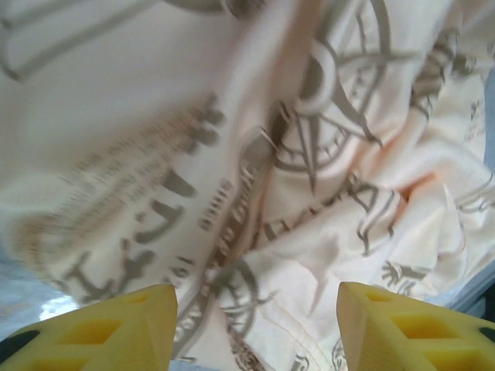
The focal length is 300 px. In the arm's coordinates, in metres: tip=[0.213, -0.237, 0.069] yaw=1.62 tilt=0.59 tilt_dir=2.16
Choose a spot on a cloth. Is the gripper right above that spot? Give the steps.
Cloth: at (253, 154)
Spot straight below the gripper: (212, 260)
Error right in the picture ≈ 0.019 m
Error up in the picture ≈ 0.042 m
Picture right, in the arm's axes = (cos(yaw), sin(yaw)) = (cos(1.62), sin(1.62)) = (-0.049, 0.999)
Picture up, in the arm's axes = (-sin(yaw), cos(yaw)) = (-0.999, -0.049)
Move = error right * picture right + error up * picture up = 0.019 * (-0.049, 0.999) + 0.042 * (-0.999, -0.049) = (-0.043, 0.017) m
New position = tip + move = (0.213, -0.237) + (-0.043, 0.017) = (0.170, -0.220) m
Distance to move = sqrt((-0.043)^2 + 0.017^2) = 0.046 m
Lined up (within 0.02 m)? 0.046 >= 0.02, so no
